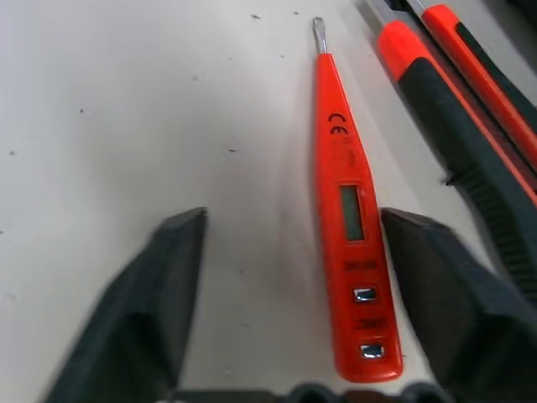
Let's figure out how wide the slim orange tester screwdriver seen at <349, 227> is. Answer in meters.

0.016 m

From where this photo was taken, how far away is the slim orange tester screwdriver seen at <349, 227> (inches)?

3.7 in

